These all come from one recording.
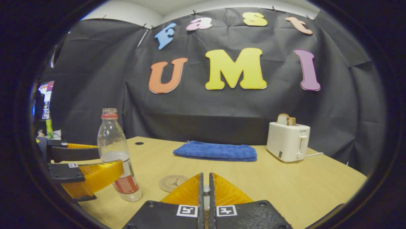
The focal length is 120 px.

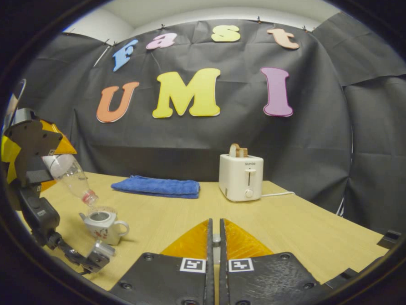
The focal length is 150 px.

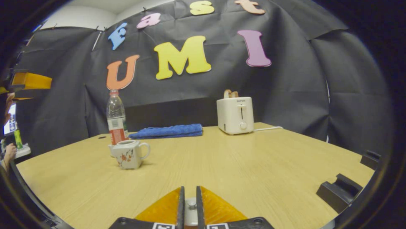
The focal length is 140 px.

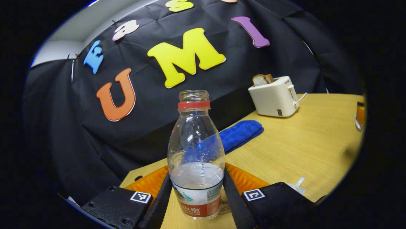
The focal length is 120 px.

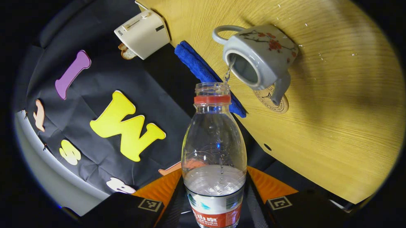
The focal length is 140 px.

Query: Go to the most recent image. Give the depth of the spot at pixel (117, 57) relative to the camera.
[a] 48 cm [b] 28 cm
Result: a
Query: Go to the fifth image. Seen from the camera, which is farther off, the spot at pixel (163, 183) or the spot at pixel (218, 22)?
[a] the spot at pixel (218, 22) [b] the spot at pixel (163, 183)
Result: a
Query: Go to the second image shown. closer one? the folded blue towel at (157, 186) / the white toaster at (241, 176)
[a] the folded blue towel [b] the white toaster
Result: b
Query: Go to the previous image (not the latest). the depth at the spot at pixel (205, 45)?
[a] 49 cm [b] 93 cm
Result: a
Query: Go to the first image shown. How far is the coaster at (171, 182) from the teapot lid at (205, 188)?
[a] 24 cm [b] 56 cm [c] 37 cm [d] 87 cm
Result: a
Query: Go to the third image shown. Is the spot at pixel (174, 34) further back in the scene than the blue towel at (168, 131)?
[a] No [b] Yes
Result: b
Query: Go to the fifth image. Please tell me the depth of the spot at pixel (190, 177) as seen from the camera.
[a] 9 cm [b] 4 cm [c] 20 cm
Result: a
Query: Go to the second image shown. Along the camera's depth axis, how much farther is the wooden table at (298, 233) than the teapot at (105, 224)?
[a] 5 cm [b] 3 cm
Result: a
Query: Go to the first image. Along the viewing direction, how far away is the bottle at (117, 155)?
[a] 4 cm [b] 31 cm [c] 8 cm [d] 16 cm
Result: d
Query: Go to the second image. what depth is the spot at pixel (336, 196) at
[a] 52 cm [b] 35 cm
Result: a
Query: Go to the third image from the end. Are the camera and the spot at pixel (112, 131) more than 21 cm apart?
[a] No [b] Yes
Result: b
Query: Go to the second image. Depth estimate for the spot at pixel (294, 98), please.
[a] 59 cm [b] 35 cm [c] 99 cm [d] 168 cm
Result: a
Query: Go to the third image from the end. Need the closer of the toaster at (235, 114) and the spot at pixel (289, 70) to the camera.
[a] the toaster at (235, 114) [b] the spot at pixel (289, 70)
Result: a
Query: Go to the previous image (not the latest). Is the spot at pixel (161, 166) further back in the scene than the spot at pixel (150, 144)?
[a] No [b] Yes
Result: a
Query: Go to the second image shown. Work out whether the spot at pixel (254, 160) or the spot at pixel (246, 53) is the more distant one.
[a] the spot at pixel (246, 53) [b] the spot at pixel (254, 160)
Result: a
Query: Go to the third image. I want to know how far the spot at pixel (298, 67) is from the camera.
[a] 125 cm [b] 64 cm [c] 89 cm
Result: b
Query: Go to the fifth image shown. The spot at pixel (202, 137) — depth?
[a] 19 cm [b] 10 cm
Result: b
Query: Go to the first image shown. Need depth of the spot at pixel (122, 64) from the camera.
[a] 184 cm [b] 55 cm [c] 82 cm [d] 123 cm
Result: c
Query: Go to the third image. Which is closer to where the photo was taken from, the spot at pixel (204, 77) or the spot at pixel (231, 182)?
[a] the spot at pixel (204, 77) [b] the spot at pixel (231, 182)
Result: b
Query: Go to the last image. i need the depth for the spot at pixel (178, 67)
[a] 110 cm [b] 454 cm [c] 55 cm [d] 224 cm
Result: c
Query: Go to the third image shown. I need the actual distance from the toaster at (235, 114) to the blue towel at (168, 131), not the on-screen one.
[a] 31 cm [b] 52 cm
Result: a
